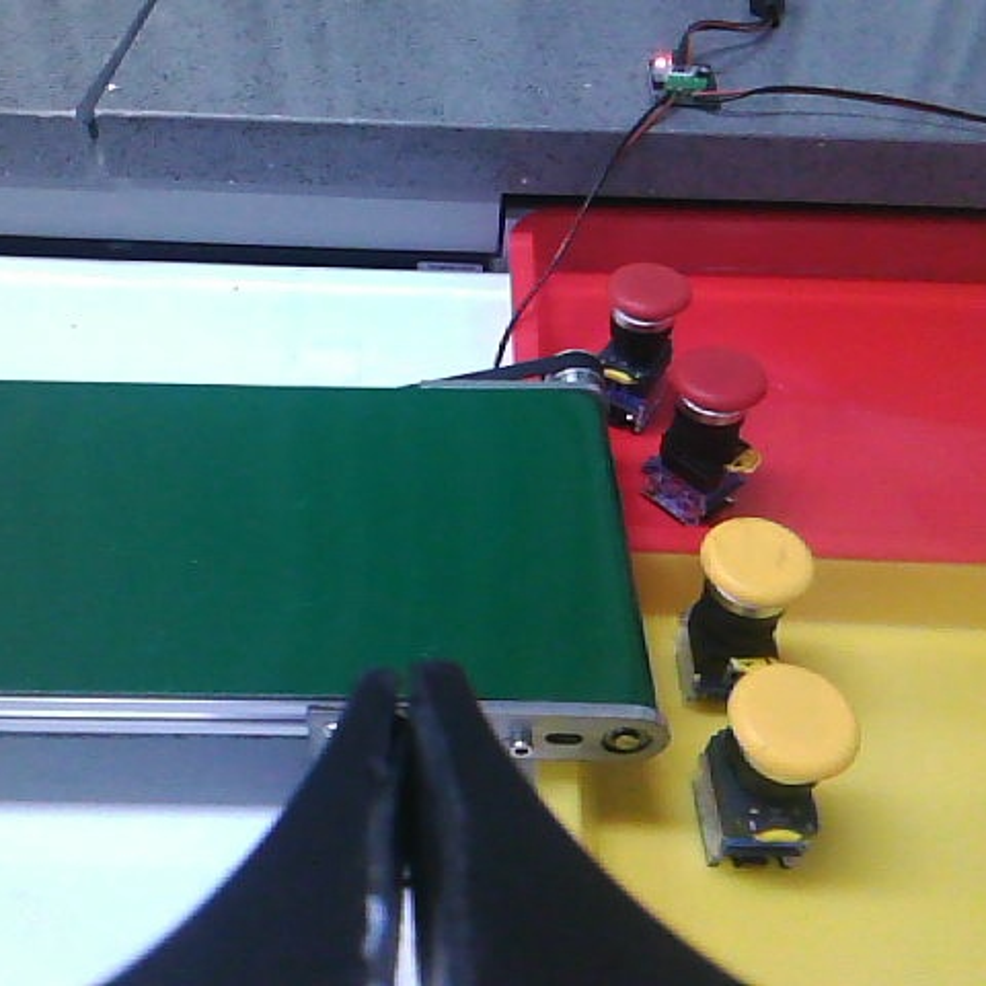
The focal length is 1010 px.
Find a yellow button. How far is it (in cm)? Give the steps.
Position in the image: (791, 719)
Edge pixels: (765, 667), (821, 779)
Size in pixels = √((821 - 765)² + (779 - 667)²) = 125 px
Physical size ≈ 3.6 cm
Depth = focal length · physical size / size in pixels = 1010 · 3.6 / 125 = 29.1 cm
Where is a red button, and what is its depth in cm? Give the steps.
Position in the image: (724, 381)
Edge pixels: (669, 367), (765, 391)
Size in pixels = √((765 - 669)² + (391 - 367)²) = 99 px
Physical size ≈ 3.8 cm
Depth = focal length · physical size / size in pixels = 1010 · 3.8 / 99 = 38.8 cm
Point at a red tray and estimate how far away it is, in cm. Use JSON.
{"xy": [906, 333], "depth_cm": 55.4}
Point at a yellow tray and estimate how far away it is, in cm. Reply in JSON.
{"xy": [933, 874], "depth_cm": 34.8}
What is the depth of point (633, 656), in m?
0.330
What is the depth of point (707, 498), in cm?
44.0
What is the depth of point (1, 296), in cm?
58.5
